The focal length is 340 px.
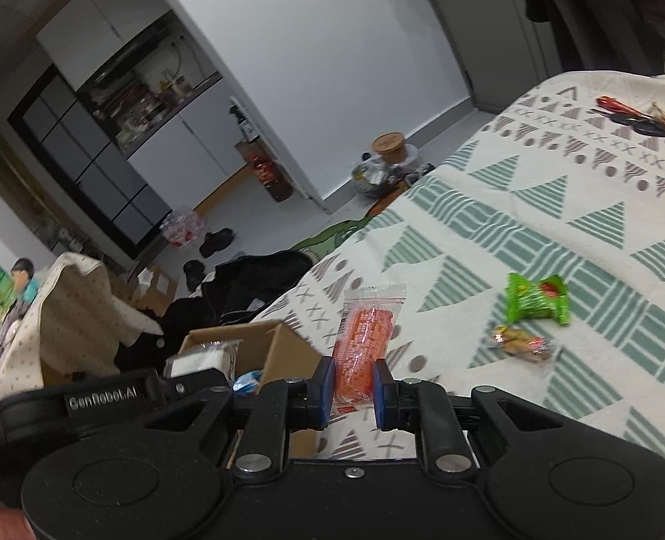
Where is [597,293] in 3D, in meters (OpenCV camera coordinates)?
(0.228, 0.018, 0.230)

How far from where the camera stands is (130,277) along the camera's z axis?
256.0 centimetres

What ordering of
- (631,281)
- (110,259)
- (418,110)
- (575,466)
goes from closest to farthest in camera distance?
(575,466) < (631,281) < (418,110) < (110,259)

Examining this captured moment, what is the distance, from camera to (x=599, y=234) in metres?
0.26

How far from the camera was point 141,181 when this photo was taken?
253.1 cm

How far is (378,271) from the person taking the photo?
1.302ft

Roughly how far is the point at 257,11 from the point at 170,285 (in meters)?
1.46

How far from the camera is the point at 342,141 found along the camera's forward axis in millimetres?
1333

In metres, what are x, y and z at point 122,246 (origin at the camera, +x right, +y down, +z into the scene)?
(-1.921, -0.226, 2.687)

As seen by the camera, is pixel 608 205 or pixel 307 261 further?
pixel 307 261

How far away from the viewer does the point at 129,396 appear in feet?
0.38

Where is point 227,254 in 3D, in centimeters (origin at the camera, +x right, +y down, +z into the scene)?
(-54.7, -8.3, 172.7)

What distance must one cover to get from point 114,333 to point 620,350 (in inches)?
44.90

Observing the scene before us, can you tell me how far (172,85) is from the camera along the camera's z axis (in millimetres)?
1926

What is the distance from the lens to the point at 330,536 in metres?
0.04

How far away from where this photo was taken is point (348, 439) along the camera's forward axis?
281mm

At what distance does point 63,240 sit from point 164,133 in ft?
4.01

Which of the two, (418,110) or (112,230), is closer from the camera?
(418,110)

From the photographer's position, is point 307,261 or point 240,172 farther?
point 240,172

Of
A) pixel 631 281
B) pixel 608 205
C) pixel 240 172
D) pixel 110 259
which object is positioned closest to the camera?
pixel 631 281

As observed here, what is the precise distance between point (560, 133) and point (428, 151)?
42.70 inches

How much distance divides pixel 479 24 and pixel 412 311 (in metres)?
1.35

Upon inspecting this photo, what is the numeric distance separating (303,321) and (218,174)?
2212 millimetres
